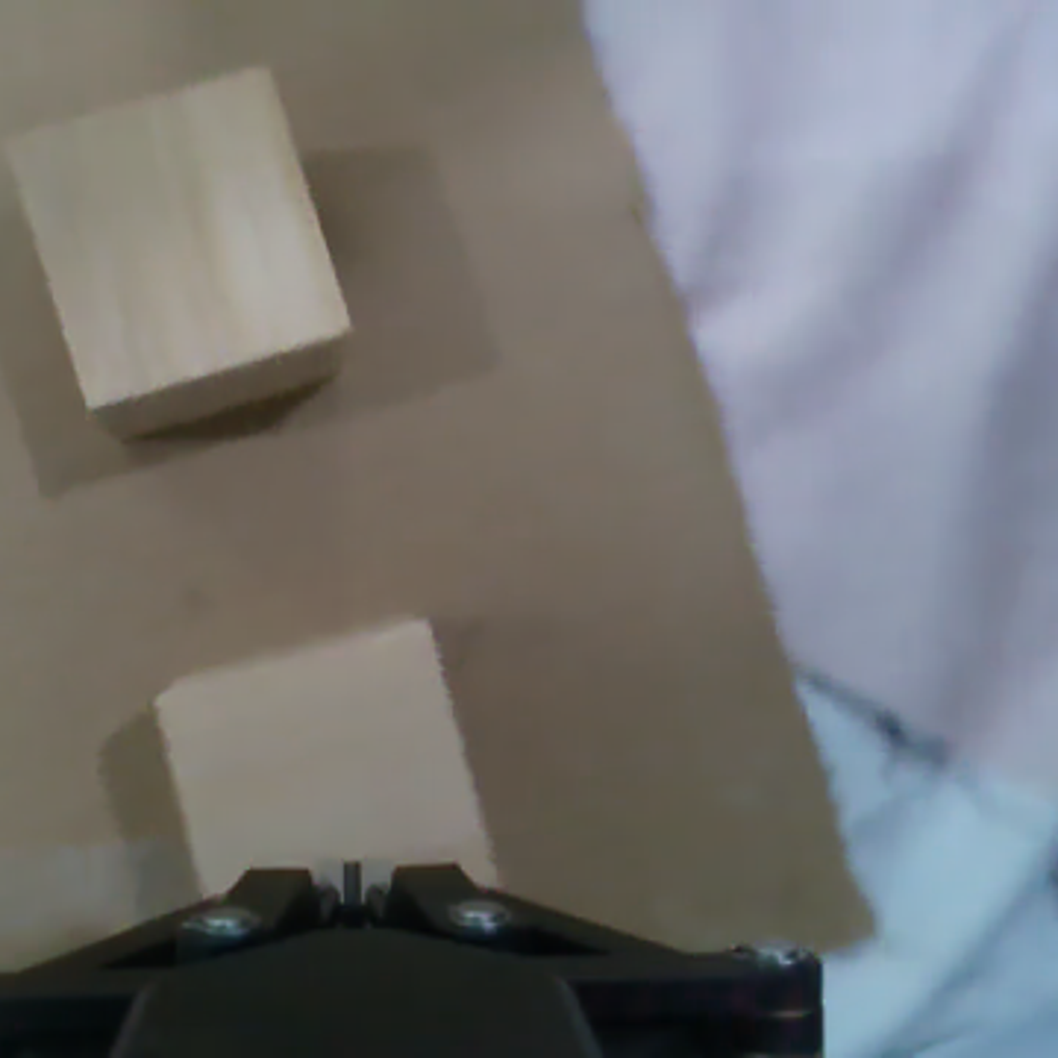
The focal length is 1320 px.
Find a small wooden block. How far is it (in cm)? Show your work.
Position in the image: (186, 265)
Edge pixels: (54, 293), (313, 214)
Span in the image = sqrt((313 - 54)^2 + (293 - 214)^2) = 271 px
Physical span: about 5.8 cm
Depth = focal length * physical span / span in the image = 1320 * 5.8 / 271 = 28.3 cm
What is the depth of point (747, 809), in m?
0.349
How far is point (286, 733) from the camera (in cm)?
27.9
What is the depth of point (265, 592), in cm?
34.0
